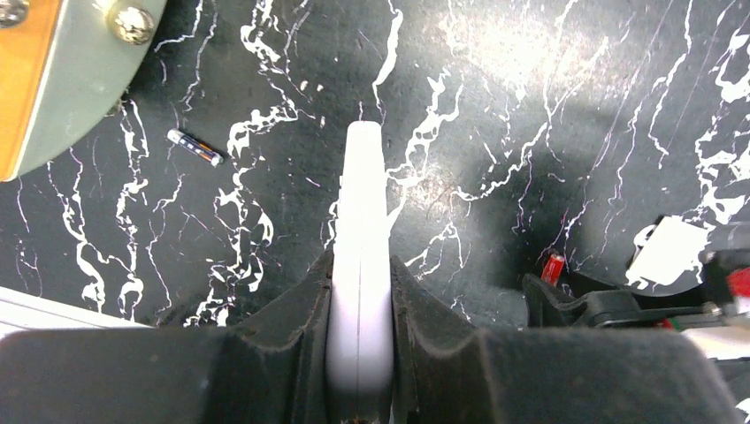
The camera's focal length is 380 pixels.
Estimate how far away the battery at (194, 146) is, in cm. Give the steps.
True size ≈ 4.7 cm
Endpoints: (169, 131), (221, 162)
Apparent size = √((221 − 169)² + (162 − 131)²) = 61 px
Depth = focal length × true size ÷ apparent size = 380 × 4.7 ÷ 61 = 29.3 cm
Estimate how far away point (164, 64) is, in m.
0.28
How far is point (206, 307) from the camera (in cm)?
35.5
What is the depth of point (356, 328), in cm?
9.2
